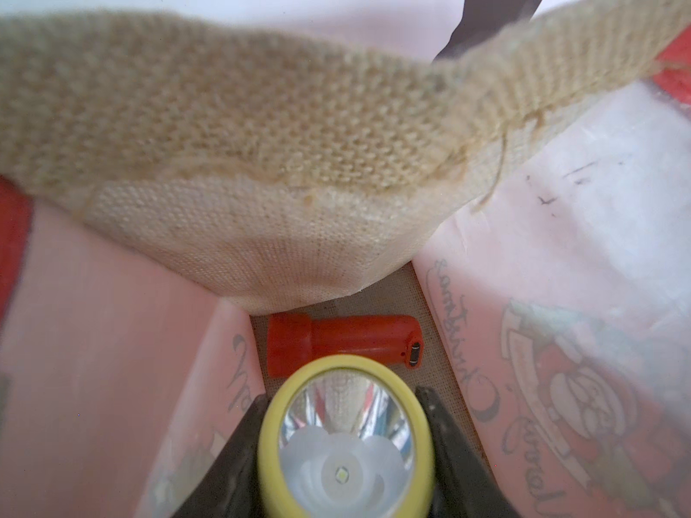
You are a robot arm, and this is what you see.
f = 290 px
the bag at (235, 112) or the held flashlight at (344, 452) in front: The bag
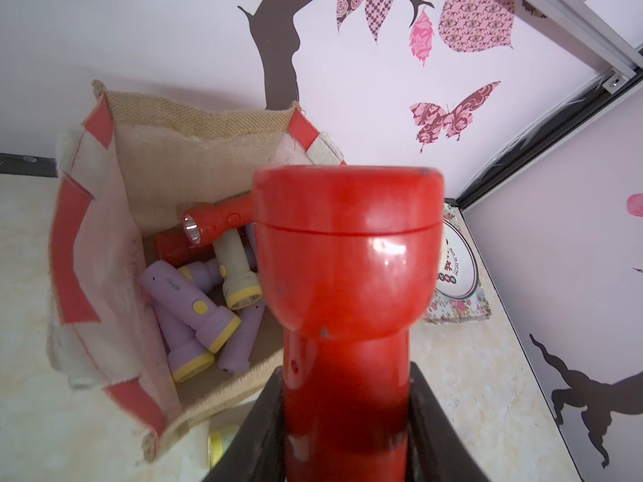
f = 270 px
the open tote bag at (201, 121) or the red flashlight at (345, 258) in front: The red flashlight
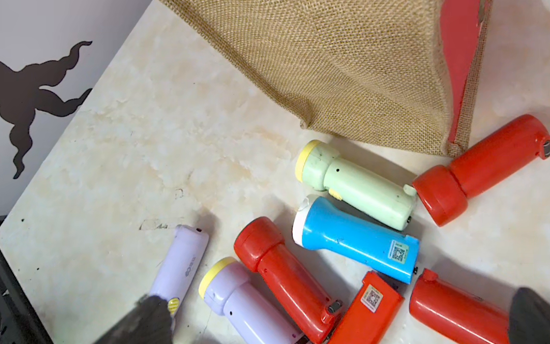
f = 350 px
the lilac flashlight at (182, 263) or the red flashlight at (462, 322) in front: The red flashlight
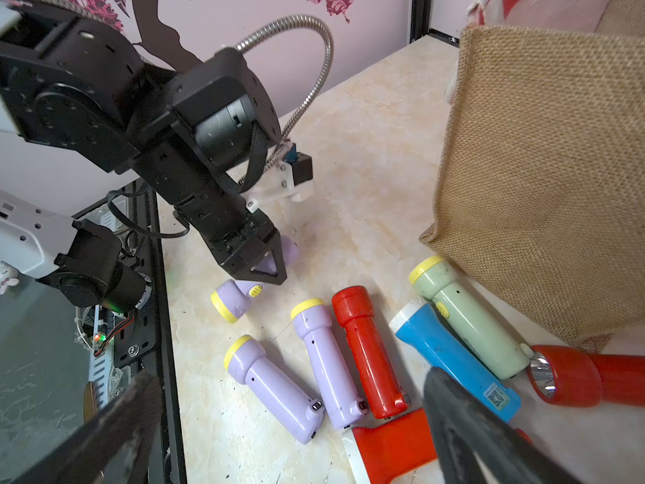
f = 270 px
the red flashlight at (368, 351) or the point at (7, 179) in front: The red flashlight at (368, 351)
